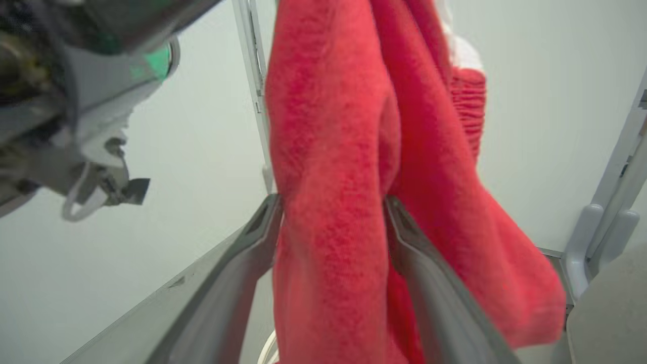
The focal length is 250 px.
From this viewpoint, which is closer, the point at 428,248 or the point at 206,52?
the point at 428,248

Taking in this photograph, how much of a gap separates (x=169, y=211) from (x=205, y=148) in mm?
187

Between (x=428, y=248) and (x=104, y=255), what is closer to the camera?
(x=428, y=248)

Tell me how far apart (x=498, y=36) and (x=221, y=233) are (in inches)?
34.83

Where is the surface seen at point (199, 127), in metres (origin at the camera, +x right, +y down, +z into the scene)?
(-0.328, -0.140, 0.655)

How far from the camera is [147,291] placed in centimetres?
61.2

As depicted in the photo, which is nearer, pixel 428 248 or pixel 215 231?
pixel 428 248

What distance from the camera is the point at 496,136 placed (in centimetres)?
59.8

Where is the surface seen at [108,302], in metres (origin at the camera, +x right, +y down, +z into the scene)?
(-0.489, 0.277, 0.541)

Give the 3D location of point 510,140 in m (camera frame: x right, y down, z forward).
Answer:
(0.450, -0.095, 0.588)

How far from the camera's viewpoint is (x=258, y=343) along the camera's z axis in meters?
0.564

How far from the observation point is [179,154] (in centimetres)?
62.2

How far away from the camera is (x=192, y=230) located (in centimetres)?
69.2

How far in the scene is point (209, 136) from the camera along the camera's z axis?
2.240 ft

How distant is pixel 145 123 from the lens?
0.543 metres

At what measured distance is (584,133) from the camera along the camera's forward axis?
512 mm

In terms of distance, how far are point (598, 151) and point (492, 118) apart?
22.6 centimetres

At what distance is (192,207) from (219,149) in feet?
0.588

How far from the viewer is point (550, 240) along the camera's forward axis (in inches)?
24.68

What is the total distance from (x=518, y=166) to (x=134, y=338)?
3.320ft

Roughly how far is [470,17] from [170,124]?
72.7cm

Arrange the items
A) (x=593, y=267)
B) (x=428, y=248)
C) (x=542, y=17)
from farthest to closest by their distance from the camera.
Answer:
1. (x=593, y=267)
2. (x=542, y=17)
3. (x=428, y=248)

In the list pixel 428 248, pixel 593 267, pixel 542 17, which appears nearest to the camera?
pixel 428 248
